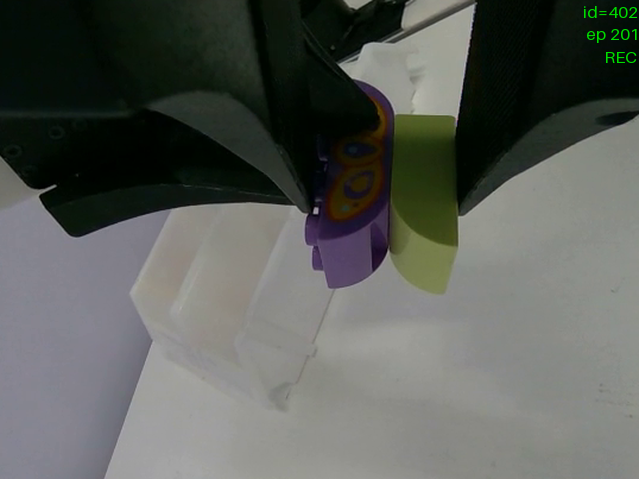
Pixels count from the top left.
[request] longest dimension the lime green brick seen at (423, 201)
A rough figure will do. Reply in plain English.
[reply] Along its longest axis, the lime green brick seen at (423, 201) measures 2 inches.
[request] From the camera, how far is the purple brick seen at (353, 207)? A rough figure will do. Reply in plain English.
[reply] Looking through the camera, the purple brick seen at (353, 207) is about 5 inches away.
